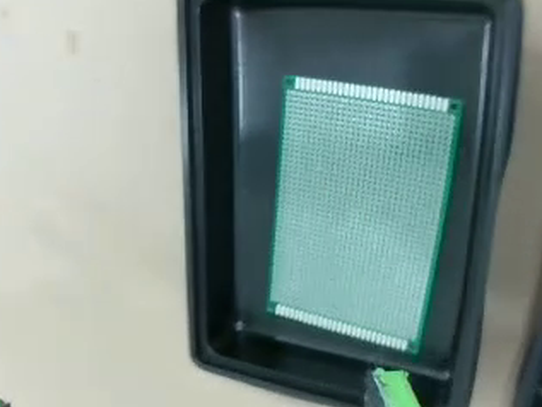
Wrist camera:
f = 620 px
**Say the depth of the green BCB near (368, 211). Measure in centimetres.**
27.2 centimetres

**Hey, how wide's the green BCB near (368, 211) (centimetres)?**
7.9 centimetres

